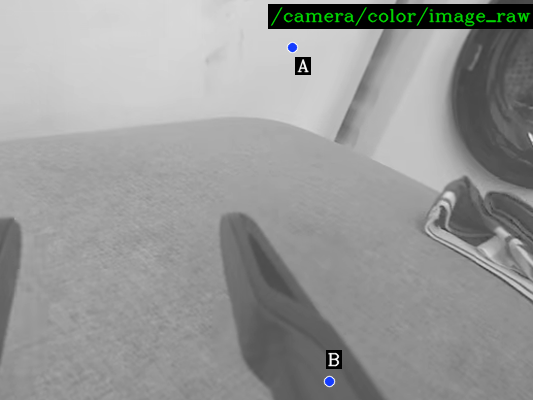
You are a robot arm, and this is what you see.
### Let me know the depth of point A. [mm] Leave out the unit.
924

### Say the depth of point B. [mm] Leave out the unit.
70

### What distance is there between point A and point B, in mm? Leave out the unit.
905

